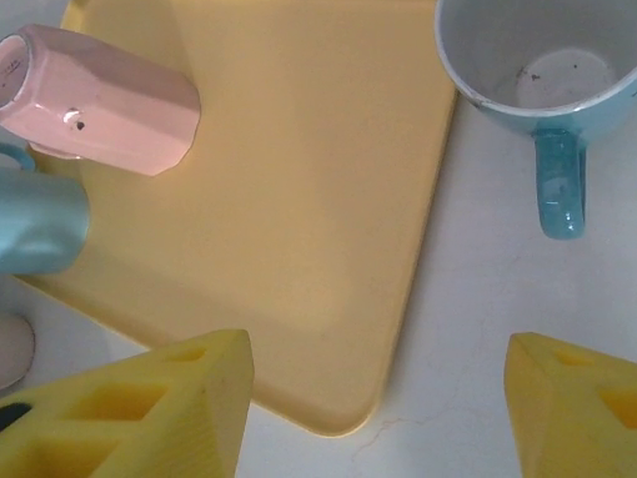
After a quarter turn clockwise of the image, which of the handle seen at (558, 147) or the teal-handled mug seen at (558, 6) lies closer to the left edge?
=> The handle
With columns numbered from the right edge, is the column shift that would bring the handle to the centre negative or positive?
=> Positive
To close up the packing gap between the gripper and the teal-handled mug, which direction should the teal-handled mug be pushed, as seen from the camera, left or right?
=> Left
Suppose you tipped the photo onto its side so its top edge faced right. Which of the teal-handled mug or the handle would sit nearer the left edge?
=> The handle
